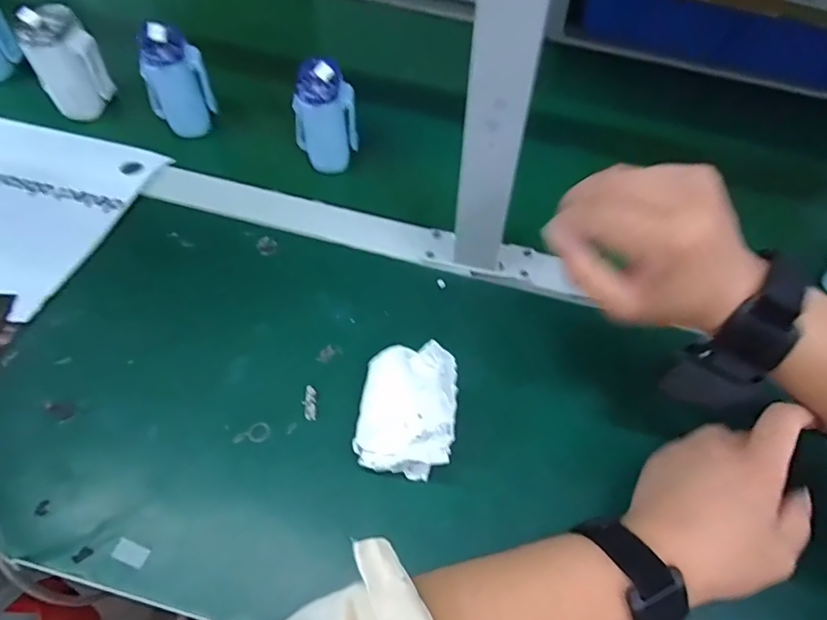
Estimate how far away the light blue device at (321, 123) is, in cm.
49.1
